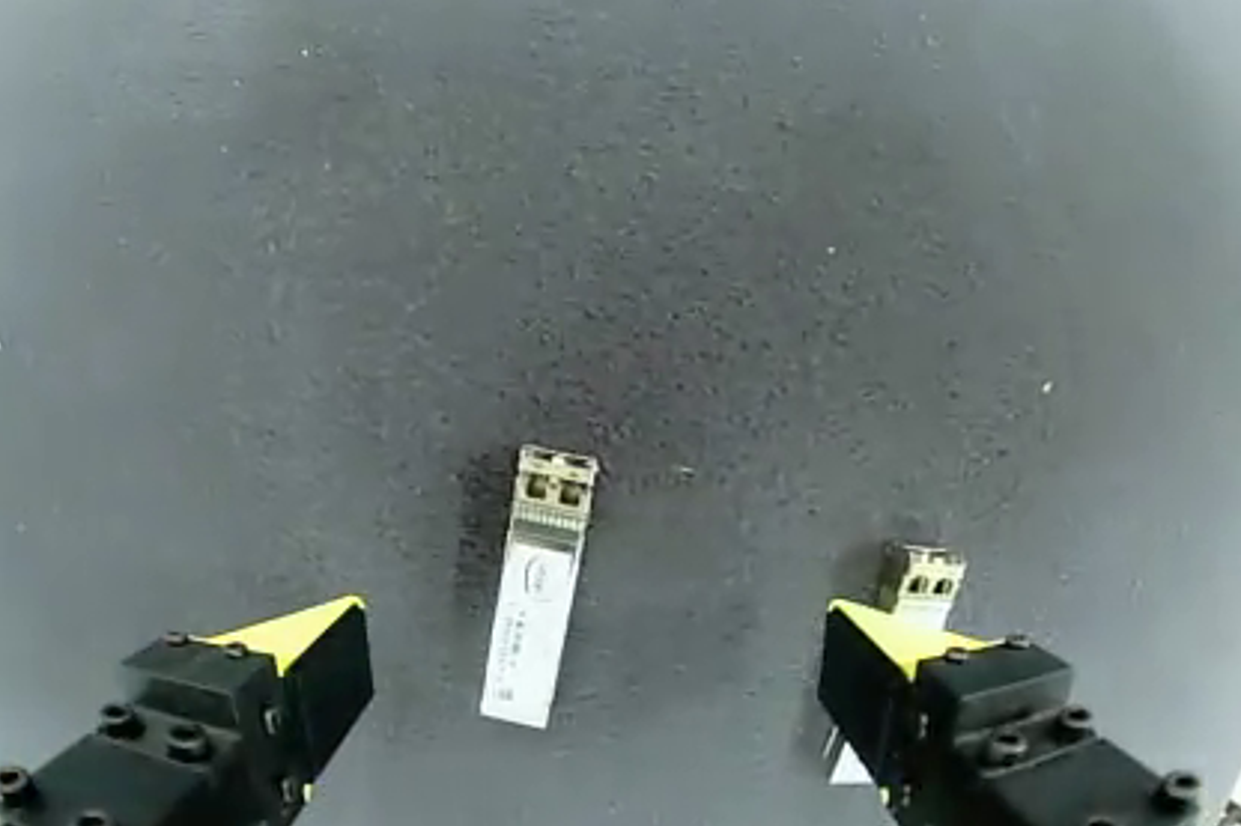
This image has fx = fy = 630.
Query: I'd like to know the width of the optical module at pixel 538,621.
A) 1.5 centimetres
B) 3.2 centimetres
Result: A) 1.5 centimetres
